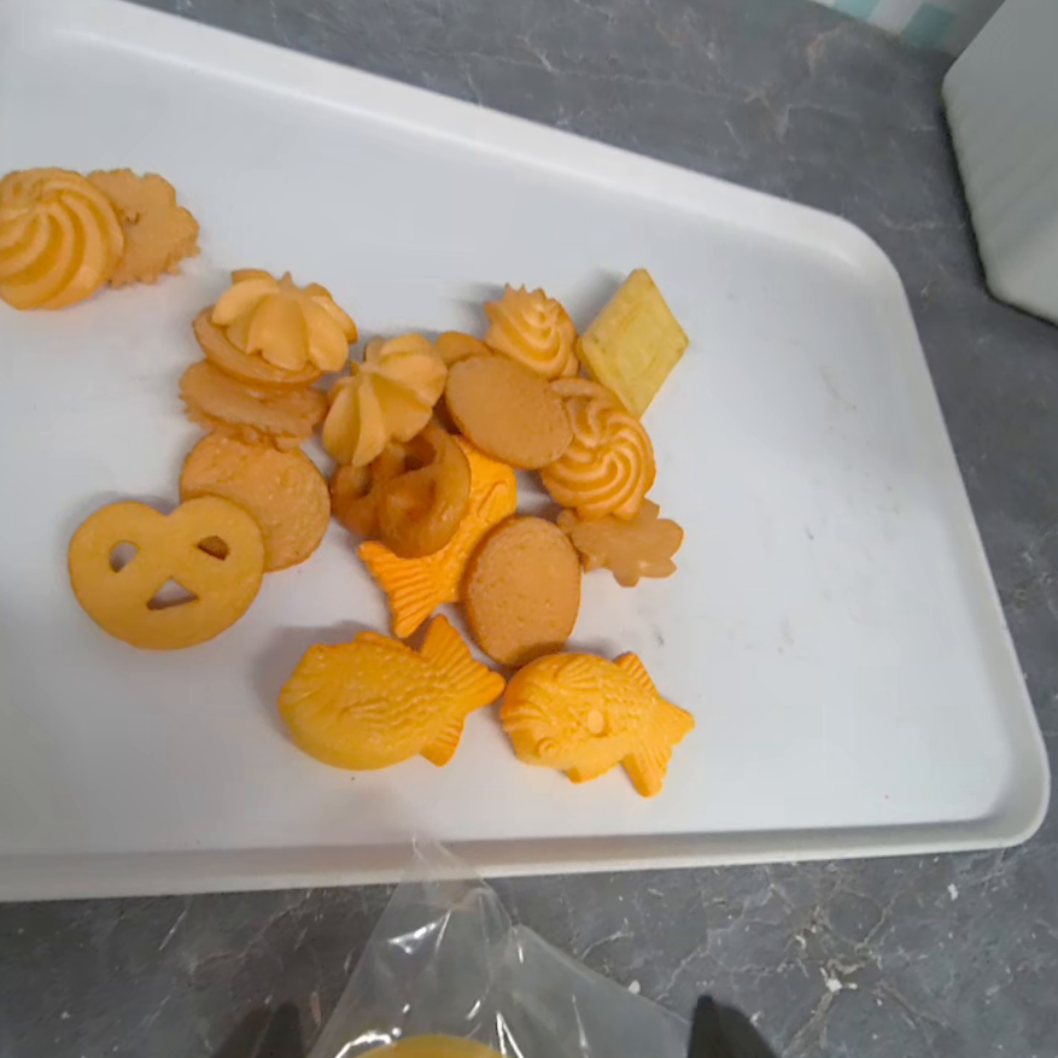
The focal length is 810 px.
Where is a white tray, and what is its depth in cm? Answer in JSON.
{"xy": [77, 765], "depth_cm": 19.8}
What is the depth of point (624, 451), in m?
0.260
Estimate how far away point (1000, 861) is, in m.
0.297
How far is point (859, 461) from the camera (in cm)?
34.4
